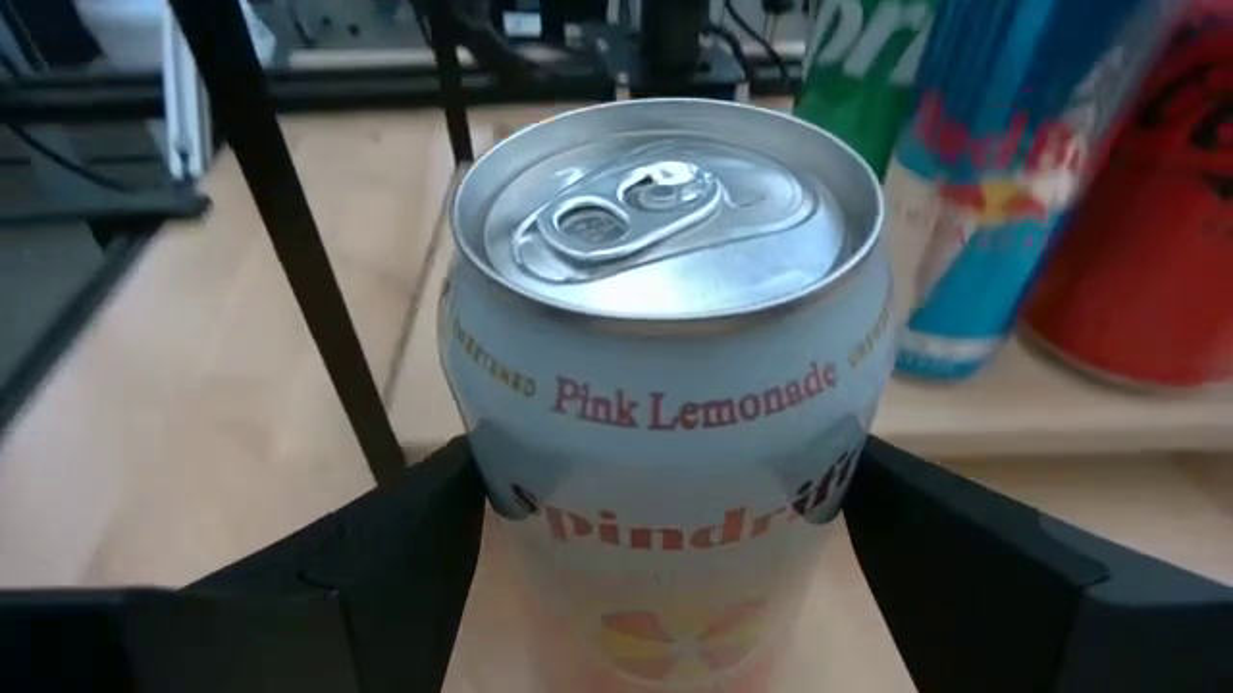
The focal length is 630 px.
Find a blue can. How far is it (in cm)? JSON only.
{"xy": [1033, 66], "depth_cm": 14.6}
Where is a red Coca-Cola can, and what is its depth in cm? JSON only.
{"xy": [1128, 310], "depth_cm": 18.9}
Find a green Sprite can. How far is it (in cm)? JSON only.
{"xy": [871, 31], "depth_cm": 21.7}
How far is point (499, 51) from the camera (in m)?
0.502
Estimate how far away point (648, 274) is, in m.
0.073
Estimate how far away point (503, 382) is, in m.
0.074
